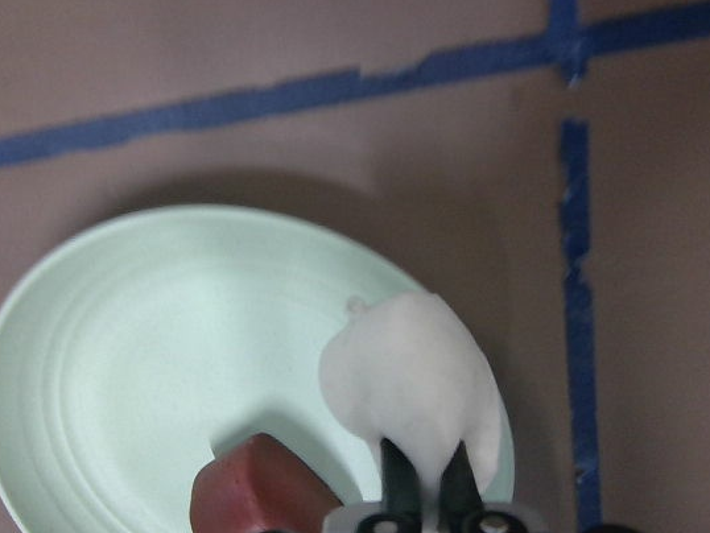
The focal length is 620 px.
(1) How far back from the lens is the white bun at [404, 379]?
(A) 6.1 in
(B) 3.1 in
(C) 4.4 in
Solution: (A) 6.1 in
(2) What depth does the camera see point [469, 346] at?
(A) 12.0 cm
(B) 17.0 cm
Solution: (B) 17.0 cm
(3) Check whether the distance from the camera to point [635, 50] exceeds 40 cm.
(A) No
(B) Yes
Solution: (A) No
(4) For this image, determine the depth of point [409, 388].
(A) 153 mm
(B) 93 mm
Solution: (A) 153 mm
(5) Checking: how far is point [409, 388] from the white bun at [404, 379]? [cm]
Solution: 0.3 cm.
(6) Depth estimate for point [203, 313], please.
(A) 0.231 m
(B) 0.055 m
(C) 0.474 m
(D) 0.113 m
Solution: (A) 0.231 m
